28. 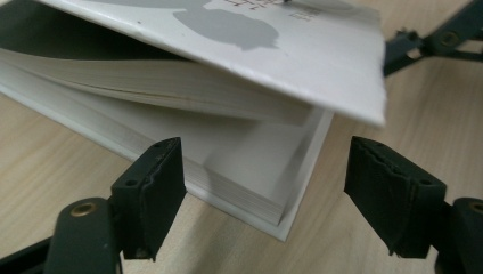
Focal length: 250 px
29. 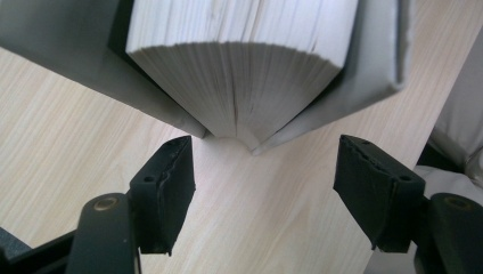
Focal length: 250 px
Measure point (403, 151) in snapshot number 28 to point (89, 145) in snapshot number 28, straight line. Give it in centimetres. Around 19.6 cm, point to point.
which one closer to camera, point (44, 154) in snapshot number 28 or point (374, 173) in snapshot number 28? Point (374, 173) in snapshot number 28 is the nearer one.
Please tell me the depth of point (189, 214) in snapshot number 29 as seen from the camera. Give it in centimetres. Around 23.9 cm.
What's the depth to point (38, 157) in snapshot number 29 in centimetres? Close to 25.7 cm.
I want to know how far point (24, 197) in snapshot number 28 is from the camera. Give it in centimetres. 13.4 cm, roughly.
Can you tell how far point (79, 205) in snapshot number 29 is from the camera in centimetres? 24.8 cm.
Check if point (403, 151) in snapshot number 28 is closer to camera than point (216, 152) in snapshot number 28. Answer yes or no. no
